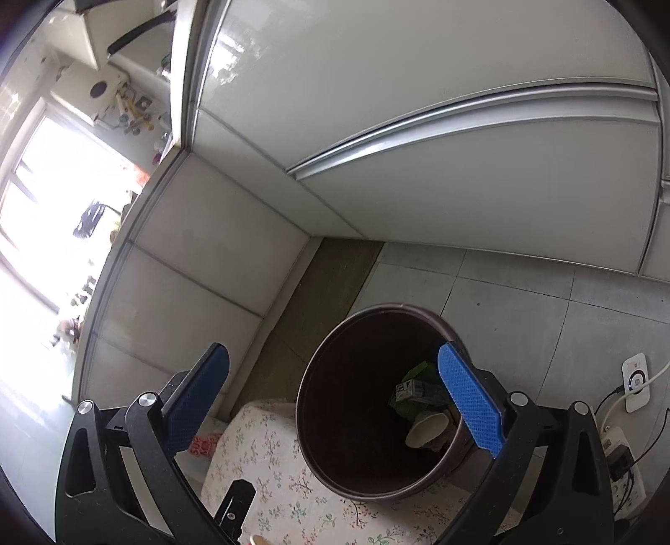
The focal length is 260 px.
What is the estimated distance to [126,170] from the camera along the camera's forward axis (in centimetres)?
102.9

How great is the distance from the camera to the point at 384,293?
2.432 ft

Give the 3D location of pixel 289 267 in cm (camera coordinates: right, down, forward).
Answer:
(-19.0, -2.5, 108.0)

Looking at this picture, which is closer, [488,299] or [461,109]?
[461,109]

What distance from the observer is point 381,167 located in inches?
15.98

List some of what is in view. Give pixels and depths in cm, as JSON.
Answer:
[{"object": "floor tiles", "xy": [524, 302], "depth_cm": 42.4}, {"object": "glossy white cabinet doors", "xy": [419, 126], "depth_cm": 27.7}]

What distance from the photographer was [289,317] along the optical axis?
41.25 inches

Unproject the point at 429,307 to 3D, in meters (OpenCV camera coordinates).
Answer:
(0.234, 0.083, 0.605)

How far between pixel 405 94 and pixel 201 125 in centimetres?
57.3

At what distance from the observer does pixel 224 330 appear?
0.954 meters

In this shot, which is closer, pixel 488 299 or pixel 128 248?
pixel 488 299

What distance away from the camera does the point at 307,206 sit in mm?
776

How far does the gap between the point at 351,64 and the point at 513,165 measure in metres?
0.226

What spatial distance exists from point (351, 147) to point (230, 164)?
516mm

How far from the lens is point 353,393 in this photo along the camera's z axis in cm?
40.1

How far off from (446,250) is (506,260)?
7.05 inches

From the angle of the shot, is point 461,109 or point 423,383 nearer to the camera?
point 461,109

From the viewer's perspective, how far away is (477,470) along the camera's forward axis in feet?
1.046
